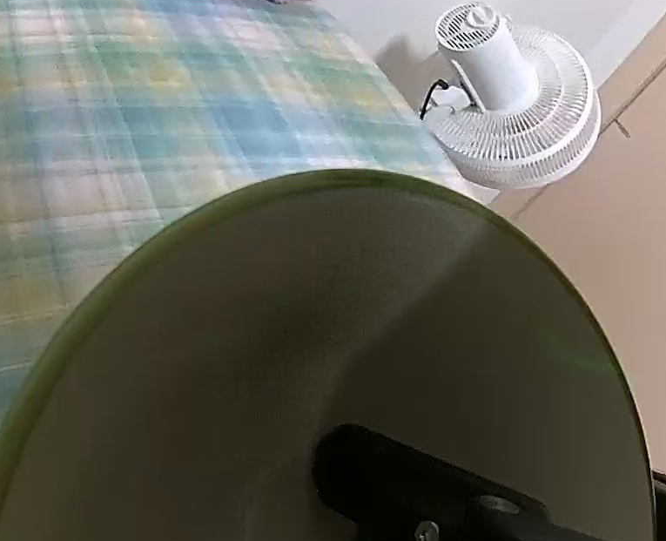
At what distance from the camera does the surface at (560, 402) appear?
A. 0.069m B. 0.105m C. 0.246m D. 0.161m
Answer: B
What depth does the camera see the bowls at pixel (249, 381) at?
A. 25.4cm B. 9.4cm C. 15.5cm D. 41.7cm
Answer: B
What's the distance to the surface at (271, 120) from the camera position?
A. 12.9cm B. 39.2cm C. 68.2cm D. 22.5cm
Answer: B
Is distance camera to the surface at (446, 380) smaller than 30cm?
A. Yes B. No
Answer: A
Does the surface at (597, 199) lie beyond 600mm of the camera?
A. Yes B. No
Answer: A
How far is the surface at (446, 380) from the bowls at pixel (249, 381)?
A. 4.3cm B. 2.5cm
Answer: A
